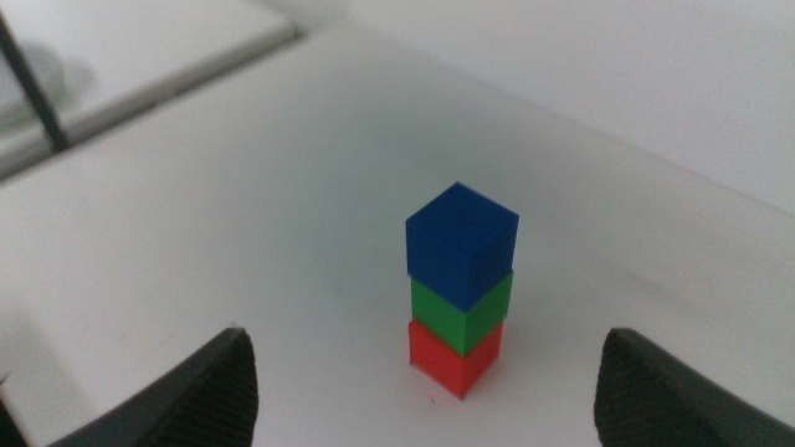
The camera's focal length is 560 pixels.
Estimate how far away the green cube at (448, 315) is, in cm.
39.6
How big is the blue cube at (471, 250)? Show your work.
Real size ~ 7.2 cm
Opposite edges: (417, 213), (506, 274)
Apparent size = sqrt((506 - 417)**2 + (274 - 213)**2) = 108 px
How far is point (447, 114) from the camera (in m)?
0.688
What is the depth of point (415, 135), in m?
0.658
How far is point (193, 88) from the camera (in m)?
0.815
